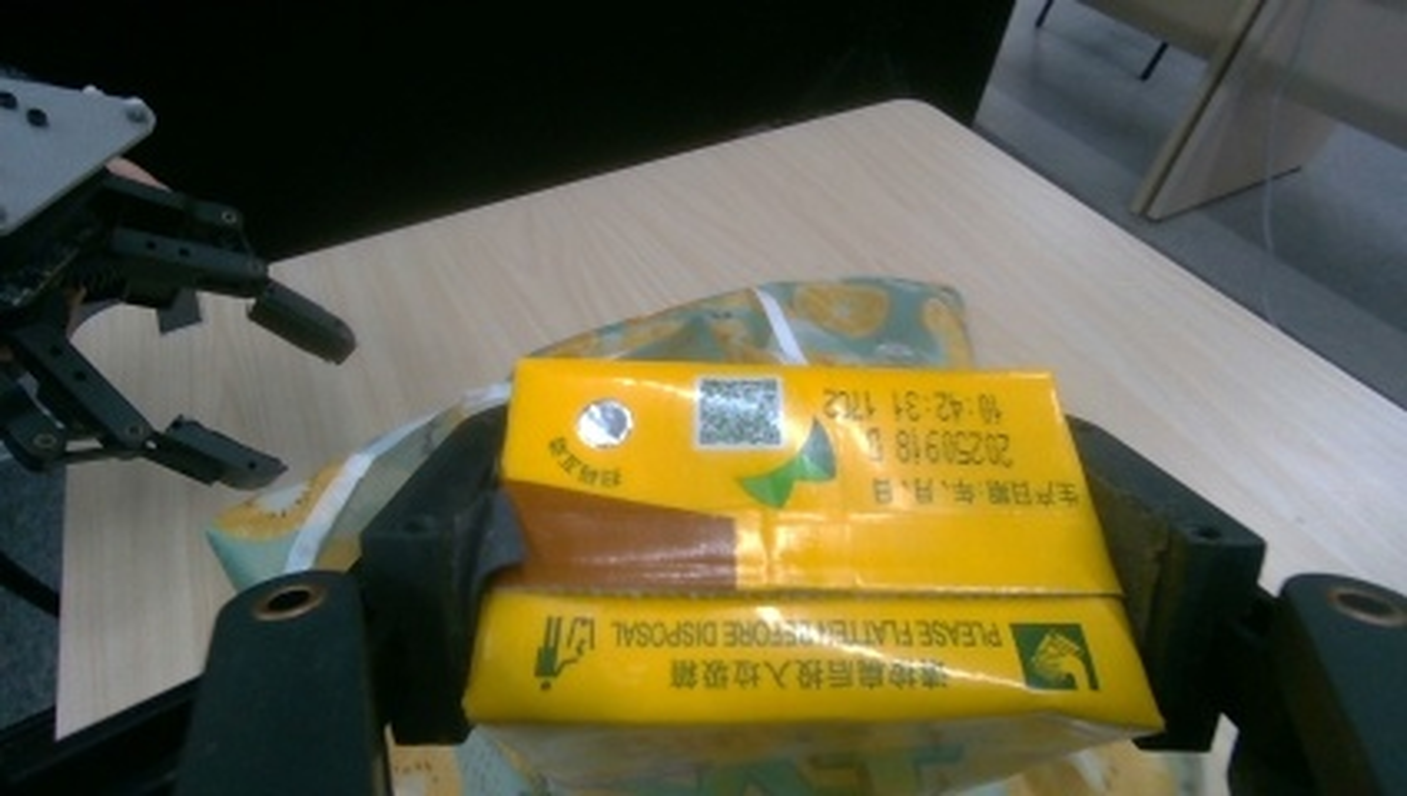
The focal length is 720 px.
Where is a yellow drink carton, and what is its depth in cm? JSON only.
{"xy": [798, 548], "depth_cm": 7.4}
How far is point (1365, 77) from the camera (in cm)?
116.7
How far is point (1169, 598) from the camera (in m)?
0.070
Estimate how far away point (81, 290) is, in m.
0.244
